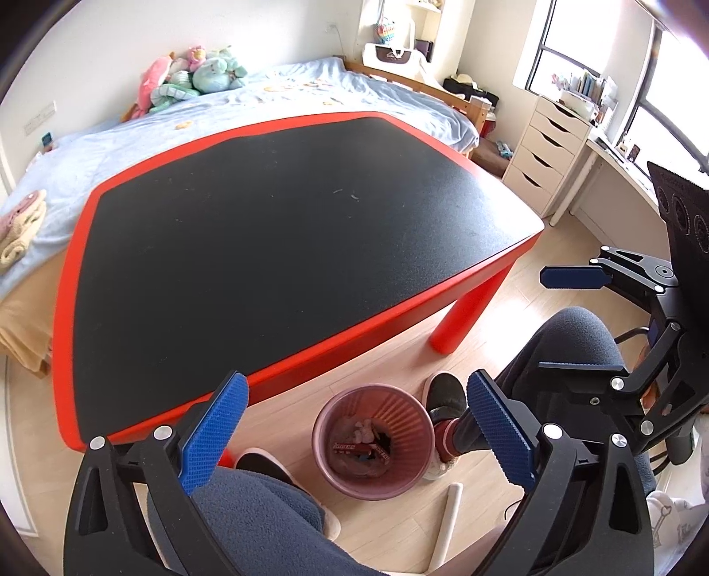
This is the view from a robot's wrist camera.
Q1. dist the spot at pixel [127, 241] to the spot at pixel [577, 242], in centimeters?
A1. They're about 198.6 centimeters apart.

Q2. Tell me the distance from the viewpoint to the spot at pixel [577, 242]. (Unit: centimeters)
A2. It's roughly 127.8 centimeters from the lens.

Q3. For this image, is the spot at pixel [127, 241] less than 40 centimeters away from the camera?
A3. Yes.

